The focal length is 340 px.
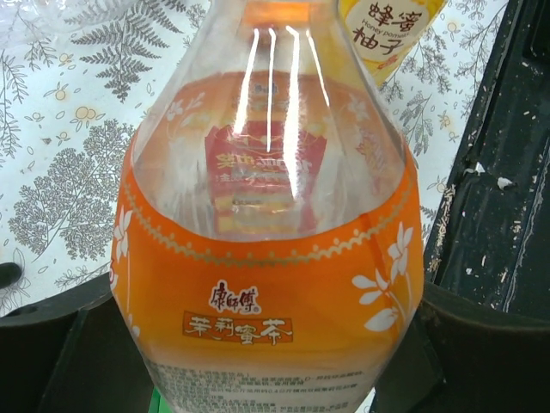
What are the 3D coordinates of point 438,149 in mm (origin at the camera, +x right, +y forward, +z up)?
(159, 312, 56)

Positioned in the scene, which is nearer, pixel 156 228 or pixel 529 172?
pixel 156 228

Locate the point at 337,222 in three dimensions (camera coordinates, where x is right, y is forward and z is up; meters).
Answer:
(0.013, 0.062, -0.002)

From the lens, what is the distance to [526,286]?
30.5 cm

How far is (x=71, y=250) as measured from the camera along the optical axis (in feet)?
0.905

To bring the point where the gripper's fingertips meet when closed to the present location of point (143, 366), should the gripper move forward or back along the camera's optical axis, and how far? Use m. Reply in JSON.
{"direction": "back", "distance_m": 0.048}

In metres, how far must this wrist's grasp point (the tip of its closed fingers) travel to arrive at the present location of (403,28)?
0.152

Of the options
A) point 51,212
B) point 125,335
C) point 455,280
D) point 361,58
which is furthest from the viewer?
point 455,280

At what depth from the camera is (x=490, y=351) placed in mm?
54

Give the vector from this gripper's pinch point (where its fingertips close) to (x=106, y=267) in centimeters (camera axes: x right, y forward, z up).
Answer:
(-13.3, 12.8, -2.9)

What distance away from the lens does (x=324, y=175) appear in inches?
2.59

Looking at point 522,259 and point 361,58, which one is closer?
point 361,58

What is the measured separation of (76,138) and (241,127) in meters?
0.271

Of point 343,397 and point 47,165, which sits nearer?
point 343,397

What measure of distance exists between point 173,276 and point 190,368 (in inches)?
0.91

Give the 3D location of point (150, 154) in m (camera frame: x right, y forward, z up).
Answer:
(-0.026, 0.074, 0.012)

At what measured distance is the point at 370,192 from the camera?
0.218 feet

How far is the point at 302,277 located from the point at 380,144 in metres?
0.035

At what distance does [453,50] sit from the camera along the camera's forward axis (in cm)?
32.3

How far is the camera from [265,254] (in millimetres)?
59

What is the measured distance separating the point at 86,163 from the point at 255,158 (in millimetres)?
267

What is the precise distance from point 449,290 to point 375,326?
0.283 m

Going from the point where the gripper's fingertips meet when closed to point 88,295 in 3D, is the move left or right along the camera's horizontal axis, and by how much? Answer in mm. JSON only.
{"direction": "left", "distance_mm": 45}

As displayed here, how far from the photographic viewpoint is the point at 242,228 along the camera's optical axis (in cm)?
6.1

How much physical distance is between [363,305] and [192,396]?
0.158ft

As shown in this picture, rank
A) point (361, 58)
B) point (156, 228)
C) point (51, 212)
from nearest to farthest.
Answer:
point (156, 228)
point (361, 58)
point (51, 212)

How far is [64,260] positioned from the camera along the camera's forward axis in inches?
10.81
